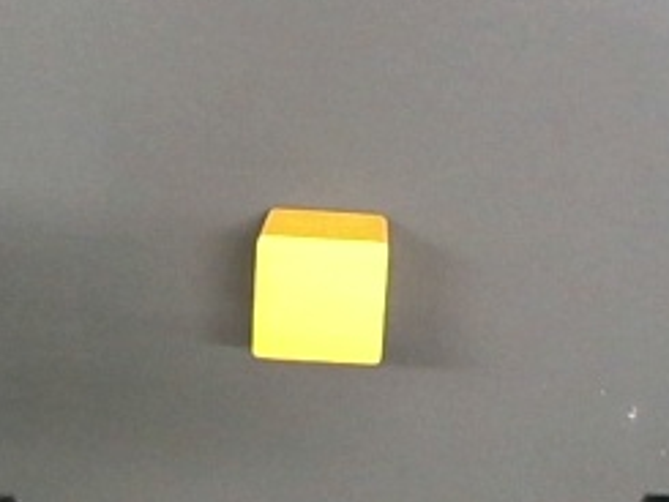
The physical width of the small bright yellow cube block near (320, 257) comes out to 2.0 inches.
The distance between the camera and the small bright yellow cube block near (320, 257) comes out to 15.9 inches.
